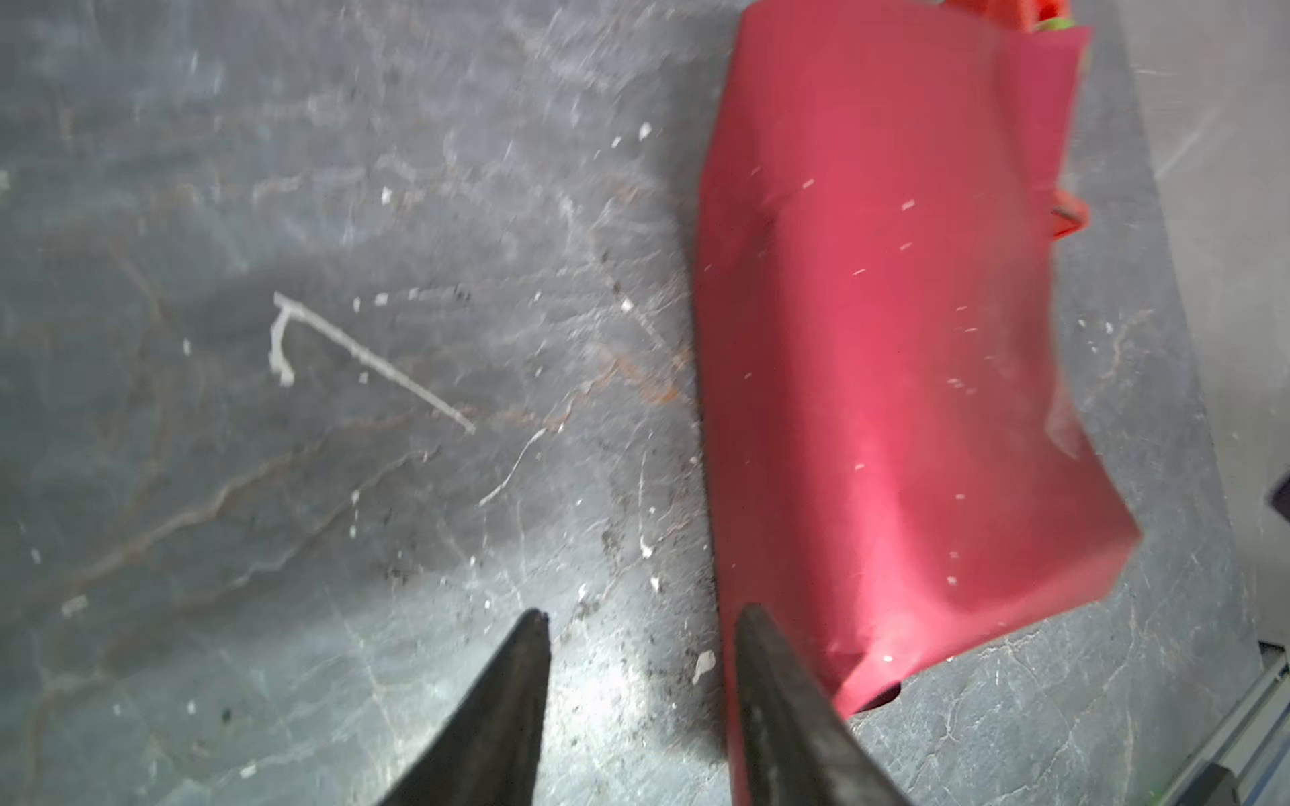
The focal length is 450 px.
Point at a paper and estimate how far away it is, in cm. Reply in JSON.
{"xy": [887, 349], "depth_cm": 13.8}
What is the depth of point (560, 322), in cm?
17.7
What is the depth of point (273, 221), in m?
0.141
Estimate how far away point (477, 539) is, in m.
0.154
